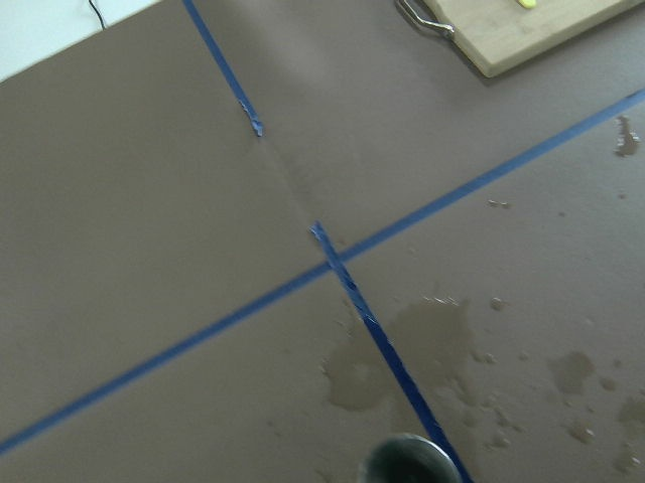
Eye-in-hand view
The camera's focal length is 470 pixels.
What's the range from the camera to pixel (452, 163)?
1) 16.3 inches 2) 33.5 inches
1
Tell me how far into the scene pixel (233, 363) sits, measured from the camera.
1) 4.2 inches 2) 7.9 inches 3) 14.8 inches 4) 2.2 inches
3
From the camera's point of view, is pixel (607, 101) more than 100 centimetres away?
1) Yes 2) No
2
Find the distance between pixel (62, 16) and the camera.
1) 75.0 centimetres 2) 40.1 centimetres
1
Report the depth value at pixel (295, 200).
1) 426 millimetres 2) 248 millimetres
1
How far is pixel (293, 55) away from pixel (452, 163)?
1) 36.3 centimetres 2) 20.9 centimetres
2
